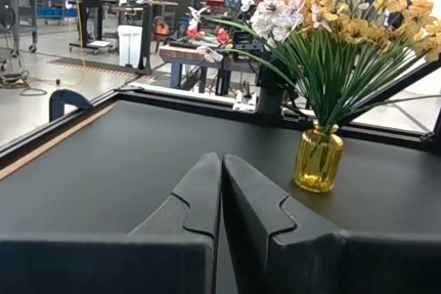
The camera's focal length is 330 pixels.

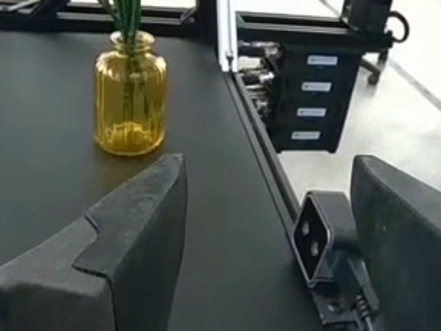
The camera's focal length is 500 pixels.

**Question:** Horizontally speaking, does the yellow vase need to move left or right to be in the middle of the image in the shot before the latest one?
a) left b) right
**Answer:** a)

